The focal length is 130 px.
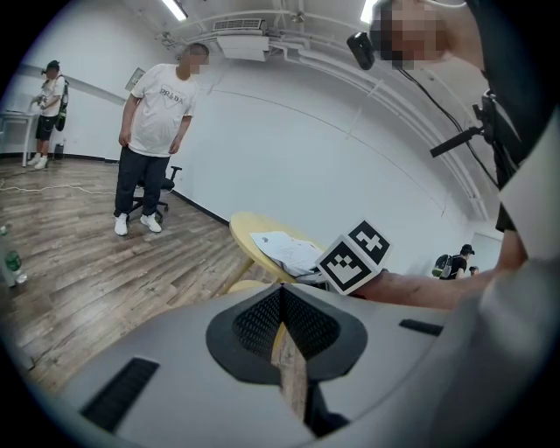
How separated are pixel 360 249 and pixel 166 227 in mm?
1763

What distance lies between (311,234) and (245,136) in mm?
1823

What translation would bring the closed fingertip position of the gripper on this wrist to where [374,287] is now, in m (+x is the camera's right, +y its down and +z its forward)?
(0.138, 0.049, 0.057)

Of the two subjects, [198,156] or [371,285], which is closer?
[371,285]

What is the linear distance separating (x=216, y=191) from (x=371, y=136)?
2597 mm

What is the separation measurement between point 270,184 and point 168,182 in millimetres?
1338

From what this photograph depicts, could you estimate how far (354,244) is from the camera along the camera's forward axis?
151mm

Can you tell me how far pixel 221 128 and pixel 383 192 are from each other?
9.117 ft

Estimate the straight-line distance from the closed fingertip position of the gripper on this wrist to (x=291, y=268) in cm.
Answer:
20.2

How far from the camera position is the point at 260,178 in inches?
74.59

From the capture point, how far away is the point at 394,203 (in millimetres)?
1735

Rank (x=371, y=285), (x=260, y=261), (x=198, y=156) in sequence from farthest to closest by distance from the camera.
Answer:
1. (x=198, y=156)
2. (x=260, y=261)
3. (x=371, y=285)

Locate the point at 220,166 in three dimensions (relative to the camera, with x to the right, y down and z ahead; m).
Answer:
(-0.949, -0.867, 1.917)

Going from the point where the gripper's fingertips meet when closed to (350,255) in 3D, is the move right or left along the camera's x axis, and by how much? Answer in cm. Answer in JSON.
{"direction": "right", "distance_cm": 8.0}

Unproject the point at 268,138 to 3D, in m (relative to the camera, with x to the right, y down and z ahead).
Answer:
(-0.185, -1.224, 1.775)

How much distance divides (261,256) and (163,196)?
8.129 feet

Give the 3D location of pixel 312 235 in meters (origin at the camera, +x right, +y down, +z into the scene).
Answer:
(0.488, 0.224, 1.972)

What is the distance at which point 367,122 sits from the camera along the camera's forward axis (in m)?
1.56

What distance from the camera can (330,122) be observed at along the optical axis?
1.64 meters

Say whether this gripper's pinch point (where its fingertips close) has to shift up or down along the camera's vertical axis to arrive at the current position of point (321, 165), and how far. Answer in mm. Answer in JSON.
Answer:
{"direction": "up", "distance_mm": 846}

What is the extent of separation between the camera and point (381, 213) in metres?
1.79

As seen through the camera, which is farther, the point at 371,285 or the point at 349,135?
the point at 349,135

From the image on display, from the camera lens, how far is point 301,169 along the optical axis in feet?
5.93

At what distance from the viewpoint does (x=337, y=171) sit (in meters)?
1.76

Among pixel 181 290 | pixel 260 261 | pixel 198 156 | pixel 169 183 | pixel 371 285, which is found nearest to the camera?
pixel 371 285

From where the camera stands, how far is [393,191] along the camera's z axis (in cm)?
170.4

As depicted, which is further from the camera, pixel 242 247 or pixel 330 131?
pixel 330 131
